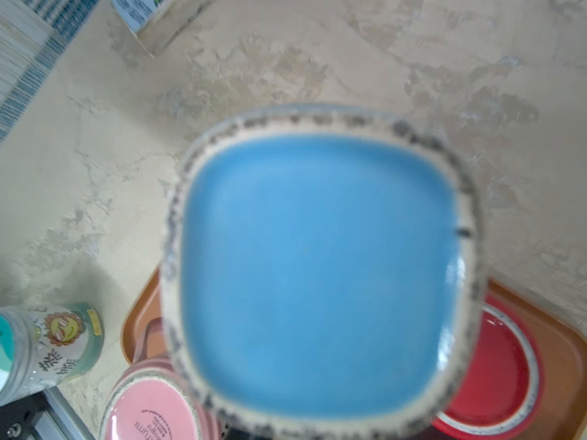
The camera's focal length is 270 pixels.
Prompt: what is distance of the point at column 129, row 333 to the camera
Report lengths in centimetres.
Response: 30.6 cm

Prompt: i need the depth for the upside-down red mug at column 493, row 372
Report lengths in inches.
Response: 6.2 in

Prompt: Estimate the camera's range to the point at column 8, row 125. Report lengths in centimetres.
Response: 47.3 cm

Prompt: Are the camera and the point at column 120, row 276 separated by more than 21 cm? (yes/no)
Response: yes

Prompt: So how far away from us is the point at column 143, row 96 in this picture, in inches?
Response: 14.8 in

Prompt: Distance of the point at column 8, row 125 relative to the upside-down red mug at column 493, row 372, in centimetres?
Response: 74.5 cm

